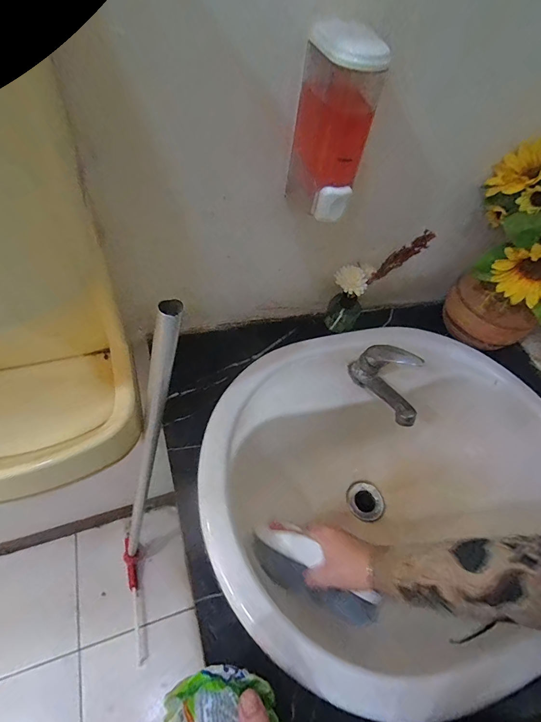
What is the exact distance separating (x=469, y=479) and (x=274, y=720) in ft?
1.413

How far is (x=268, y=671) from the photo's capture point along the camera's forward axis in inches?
13.11

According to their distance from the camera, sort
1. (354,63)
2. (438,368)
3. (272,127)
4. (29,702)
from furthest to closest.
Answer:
(29,702) → (438,368) → (272,127) → (354,63)

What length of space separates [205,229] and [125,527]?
39.88 inches

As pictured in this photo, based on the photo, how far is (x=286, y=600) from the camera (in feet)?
1.388

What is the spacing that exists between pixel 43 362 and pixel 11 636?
961 millimetres

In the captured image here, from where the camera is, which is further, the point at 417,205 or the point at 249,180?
the point at 417,205

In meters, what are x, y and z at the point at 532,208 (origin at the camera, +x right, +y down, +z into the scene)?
(0.297, -0.173, 0.412)

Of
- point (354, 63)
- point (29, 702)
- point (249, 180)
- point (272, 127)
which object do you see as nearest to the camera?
point (354, 63)

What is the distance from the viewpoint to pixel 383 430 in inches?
24.50

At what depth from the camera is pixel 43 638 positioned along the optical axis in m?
0.977

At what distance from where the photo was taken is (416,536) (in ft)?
1.864

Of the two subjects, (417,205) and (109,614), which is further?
(109,614)

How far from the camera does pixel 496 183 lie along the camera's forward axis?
0.456m

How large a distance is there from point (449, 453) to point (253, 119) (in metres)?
0.544

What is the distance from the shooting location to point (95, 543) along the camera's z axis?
1.094 m

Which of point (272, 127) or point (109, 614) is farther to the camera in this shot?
point (109, 614)

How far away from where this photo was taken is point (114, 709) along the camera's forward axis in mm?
903

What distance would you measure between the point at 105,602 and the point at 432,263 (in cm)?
118.2

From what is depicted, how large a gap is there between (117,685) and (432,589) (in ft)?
3.210

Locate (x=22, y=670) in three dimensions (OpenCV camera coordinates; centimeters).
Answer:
(-63.2, 79.0, 92.6)

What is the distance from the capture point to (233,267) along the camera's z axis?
1.641ft

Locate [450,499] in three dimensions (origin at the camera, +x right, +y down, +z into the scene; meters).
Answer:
(0.284, 0.219, 0.574)
